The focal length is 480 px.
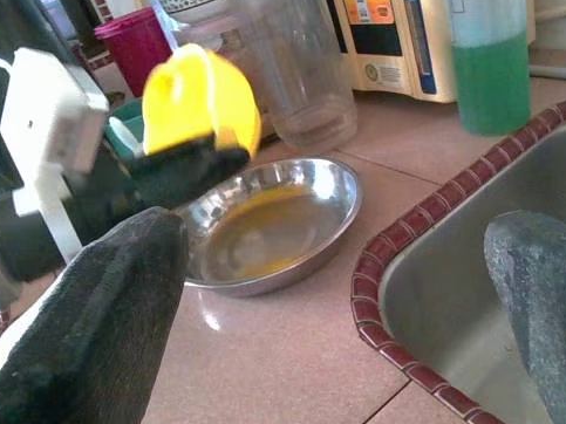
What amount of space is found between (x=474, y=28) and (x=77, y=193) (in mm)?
310

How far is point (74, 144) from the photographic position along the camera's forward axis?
0.710 feet

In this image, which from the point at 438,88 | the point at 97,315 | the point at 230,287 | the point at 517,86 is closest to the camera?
the point at 97,315

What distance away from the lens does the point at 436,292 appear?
0.367 m

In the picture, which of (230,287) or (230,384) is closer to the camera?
(230,384)

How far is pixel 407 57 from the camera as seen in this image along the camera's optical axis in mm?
441

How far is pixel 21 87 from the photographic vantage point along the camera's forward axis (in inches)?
8.49

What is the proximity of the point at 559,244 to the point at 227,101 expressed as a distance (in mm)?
247

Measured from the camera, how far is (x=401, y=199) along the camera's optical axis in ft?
1.229

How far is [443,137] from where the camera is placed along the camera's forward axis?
43.0cm

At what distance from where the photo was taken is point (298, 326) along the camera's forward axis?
299 mm

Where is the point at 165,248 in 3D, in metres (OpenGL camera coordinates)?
(-0.022, -0.007, -0.090)

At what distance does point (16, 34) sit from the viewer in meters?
0.456

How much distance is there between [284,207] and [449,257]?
0.143 metres

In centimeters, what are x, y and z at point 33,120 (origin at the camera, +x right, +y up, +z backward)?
(-11.0, 4.1, -21.1)

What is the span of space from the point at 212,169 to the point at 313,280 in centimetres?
10.8

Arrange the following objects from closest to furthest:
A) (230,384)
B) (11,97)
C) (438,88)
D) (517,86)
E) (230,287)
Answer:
(11,97)
(230,384)
(230,287)
(517,86)
(438,88)

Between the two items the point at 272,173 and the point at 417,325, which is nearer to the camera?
the point at 417,325

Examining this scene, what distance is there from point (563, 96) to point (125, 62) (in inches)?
23.96

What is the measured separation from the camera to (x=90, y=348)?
0.202 ft

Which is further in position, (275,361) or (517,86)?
(517,86)

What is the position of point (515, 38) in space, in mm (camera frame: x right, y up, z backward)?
(181, 136, -356)

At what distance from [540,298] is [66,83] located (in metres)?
0.201
